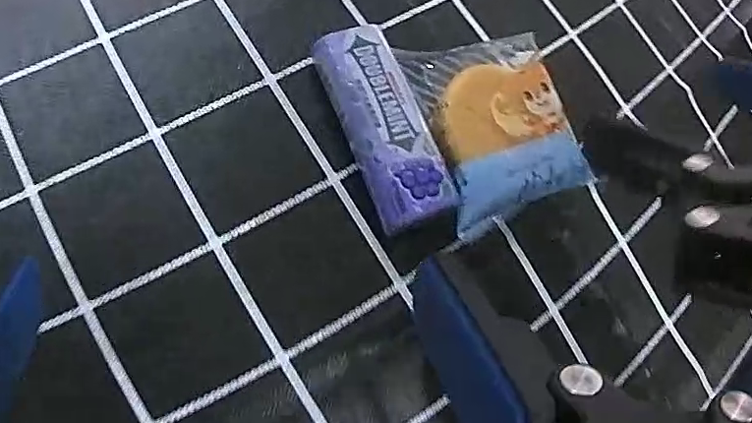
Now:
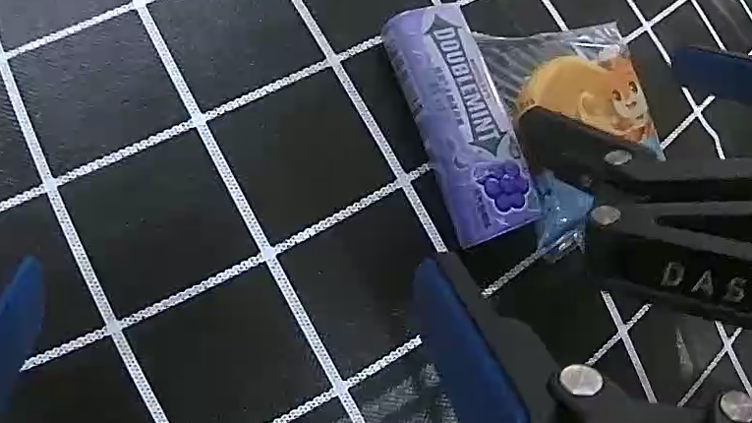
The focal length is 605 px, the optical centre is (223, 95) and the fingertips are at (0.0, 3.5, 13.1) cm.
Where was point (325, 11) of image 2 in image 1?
[263, 37]
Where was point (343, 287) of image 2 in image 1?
[283, 272]
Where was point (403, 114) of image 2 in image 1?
[332, 121]
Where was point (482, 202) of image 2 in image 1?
[398, 192]
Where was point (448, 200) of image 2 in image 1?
[372, 193]
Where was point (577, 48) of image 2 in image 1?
[493, 56]
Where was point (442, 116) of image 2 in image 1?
[362, 121]
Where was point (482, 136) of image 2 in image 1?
[398, 136]
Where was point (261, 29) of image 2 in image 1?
[209, 54]
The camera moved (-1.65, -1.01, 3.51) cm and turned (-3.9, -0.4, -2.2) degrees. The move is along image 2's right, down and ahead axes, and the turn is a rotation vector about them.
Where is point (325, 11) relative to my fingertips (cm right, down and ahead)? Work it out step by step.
In image 1: (263, 37)
Lens distortion: small
Without the rotation = (263, 37) rotated by (3.9, 0.4, 2.2) degrees = (271, -3)
Disparity in x = 271 - 325 = -54 px
Pixels from centre = 271 - 223 = 48 px
Depth = (focal length × move right - pixels from centre × move ahead) / disparity = (605 × (-1.65) - 48 × 3.51) / (-54) = (-998.25 - 168.48) / (-54) = -1166.73 / (-54) = 21.6 cm
Right of the camera = (x - centre x) × depth / focal length = (325 - 223) × 21.6 / 605 = 3.6 cm
Down from the camera = (y - centre y) × depth / focal length = (11 - 95) × 21.6 / 605 = -3.0 cm
From the fingertips = (right, down, depth) - fingertips = (3.6, -3.0, 21.6) - (0.0, 3.5, 13.1) = (3.6, -6.5, 8.5) cm
Between the fingers? no
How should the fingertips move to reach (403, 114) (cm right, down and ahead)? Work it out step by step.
In image 1: (332, 121)
Lens distortion: small
Without the rotation = (332, 121) rotated by (3.9, 0.4, 2.2) degrees = (336, 84)
Disparity in x = 336 - 403 = -67 px
Pixels from centre = 336 - 223 = 113 px
Depth = (focal length × move right - pixels from centre × move ahead) / disparity = (605 × (-1.65) - 113 × 3.51) / (-67) = (-998.25 - 396.63) / (-67) = -1394.88 / (-67) = 20.8 cm
Right of the camera ≈ 6.4 cm
Down from the camera ≈ 0.7 cm
From the fingertips = (right, down, depth) - fingertips = (6.4, 0.7, 20.8) - (0.0, 3.5, 13.1) = (6.4, -2.8, 7.7) cm
Between the fingers? no
